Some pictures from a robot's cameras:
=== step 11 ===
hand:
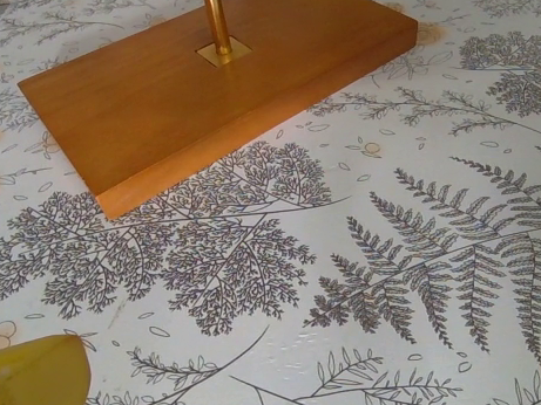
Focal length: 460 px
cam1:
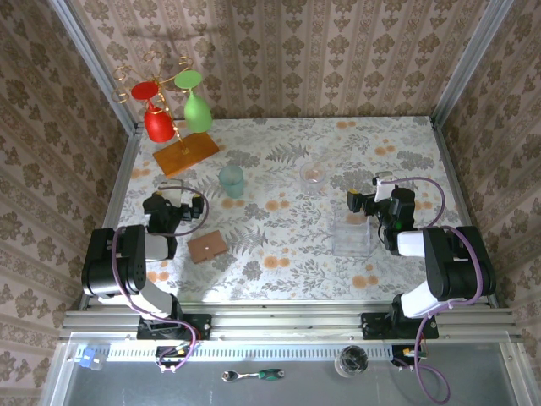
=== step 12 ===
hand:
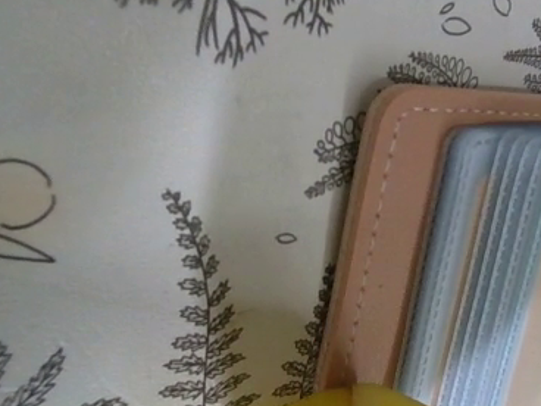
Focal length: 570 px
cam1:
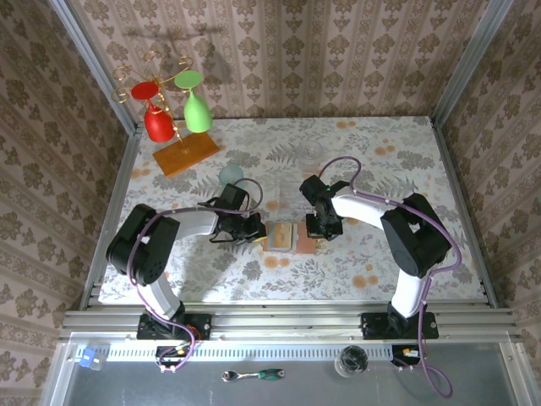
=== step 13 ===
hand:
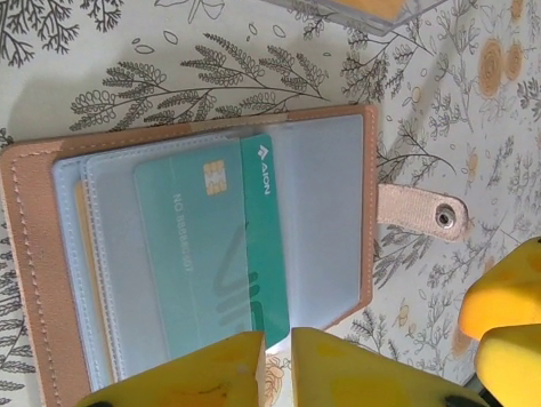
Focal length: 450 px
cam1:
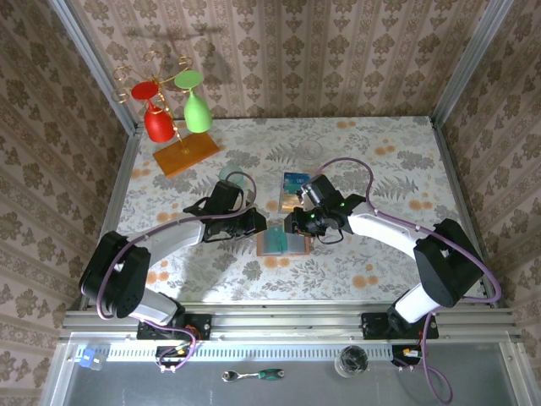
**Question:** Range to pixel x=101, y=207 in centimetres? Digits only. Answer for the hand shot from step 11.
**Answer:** 21.2

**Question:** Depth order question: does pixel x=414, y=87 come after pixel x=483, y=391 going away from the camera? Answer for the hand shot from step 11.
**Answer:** yes

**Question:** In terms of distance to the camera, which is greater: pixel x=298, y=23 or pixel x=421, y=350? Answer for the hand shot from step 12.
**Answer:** pixel x=421, y=350

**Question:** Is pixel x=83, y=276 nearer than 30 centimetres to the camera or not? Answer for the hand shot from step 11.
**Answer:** yes

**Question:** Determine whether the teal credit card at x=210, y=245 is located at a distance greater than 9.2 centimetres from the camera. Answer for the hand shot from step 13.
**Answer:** yes

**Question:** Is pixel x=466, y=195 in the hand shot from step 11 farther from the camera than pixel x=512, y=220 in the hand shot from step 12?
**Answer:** yes

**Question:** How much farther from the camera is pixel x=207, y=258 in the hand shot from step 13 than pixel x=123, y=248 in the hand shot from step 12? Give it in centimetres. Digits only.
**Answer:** 8.7

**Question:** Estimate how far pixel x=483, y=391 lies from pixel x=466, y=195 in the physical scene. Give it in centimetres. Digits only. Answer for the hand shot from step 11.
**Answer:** 8.8

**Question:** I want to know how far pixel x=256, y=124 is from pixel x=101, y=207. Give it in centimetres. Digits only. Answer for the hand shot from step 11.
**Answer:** 8.6

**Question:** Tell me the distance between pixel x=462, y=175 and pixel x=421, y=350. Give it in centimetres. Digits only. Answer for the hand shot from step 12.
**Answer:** 3.0

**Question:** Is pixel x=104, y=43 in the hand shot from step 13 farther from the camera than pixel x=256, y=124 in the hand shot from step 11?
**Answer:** no

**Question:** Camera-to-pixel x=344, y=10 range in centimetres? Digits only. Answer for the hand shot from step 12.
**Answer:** 7.1

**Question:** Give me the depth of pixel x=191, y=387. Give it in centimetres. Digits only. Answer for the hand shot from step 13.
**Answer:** 7.2

